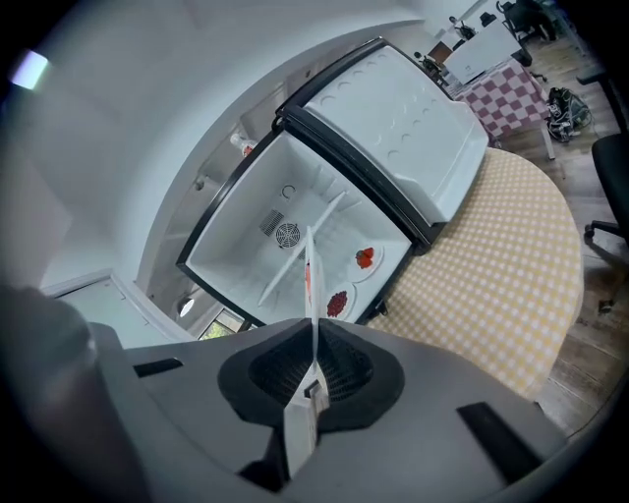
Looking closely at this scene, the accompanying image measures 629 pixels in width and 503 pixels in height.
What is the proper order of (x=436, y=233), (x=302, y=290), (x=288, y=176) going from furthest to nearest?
(x=302, y=290) > (x=288, y=176) > (x=436, y=233)

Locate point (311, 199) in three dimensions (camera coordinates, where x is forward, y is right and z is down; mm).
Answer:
(507, -14, -175)

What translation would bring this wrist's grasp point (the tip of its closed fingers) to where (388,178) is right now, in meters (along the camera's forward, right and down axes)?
(0.161, 0.157, -0.198)

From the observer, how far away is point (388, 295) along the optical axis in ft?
1.271

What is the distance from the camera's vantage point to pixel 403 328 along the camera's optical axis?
0.936 ft

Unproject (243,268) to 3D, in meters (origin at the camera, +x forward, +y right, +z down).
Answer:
(0.458, -0.236, 0.063)

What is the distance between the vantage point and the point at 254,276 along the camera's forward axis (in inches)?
18.39

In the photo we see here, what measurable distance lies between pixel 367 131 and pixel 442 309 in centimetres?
39.0

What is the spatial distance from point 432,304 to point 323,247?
37.6cm

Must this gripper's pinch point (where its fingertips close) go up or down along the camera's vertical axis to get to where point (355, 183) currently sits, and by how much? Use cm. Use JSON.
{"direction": "up", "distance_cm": 20.3}

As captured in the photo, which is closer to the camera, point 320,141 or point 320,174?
point 320,141

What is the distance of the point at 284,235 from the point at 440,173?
477mm

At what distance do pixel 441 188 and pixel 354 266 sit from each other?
33.8 cm

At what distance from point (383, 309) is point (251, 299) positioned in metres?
0.344

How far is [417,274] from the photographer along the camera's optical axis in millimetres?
343

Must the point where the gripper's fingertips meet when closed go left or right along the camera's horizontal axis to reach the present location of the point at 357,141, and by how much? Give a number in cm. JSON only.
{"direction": "right", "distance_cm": 8.9}

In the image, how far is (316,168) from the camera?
0.339m

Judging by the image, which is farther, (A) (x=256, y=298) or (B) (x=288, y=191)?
(B) (x=288, y=191)

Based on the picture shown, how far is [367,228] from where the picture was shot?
0.452 meters

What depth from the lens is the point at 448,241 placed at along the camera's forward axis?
304mm

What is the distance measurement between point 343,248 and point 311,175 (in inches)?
10.99

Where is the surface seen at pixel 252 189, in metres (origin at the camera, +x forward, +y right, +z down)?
(0.336, -0.156, -0.150)

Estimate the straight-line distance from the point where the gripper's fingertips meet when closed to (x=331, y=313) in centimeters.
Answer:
35.6

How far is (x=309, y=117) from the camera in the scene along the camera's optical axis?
0.764 ft

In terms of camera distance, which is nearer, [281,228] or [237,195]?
[237,195]

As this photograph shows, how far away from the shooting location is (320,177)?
37.0 centimetres

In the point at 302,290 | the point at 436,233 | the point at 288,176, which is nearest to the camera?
the point at 436,233
